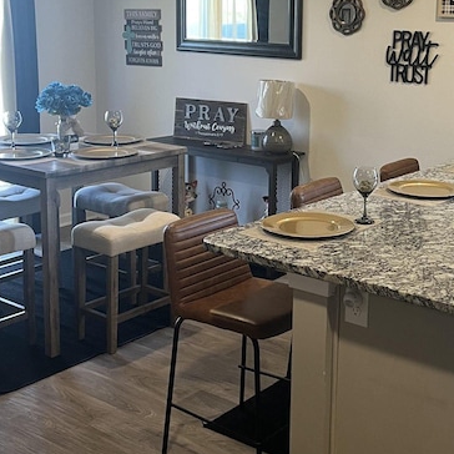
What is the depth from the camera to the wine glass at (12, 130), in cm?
403.9
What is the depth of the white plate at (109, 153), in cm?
393.9
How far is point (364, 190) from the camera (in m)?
2.598
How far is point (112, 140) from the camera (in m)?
4.332
